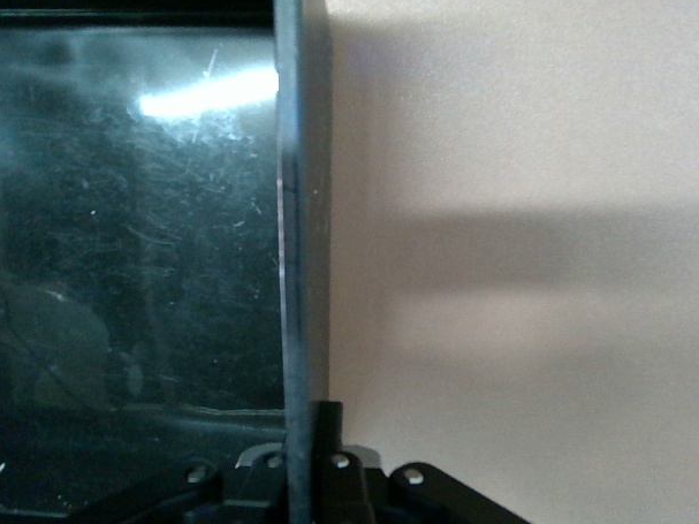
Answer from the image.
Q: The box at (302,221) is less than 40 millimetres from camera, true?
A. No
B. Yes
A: A
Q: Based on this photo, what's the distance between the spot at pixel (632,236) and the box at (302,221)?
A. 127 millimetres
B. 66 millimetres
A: A
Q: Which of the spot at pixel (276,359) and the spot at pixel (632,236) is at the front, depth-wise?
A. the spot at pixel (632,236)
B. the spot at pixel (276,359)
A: A
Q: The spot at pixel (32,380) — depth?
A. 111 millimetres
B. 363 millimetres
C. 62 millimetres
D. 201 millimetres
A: D
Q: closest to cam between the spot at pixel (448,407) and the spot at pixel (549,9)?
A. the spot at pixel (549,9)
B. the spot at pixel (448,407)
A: A
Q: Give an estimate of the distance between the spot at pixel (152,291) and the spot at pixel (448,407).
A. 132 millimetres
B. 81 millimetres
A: A
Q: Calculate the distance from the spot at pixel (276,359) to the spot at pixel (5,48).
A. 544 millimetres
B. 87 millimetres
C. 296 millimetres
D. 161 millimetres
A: D
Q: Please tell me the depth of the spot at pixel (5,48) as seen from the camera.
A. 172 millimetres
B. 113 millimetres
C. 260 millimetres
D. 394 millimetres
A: A
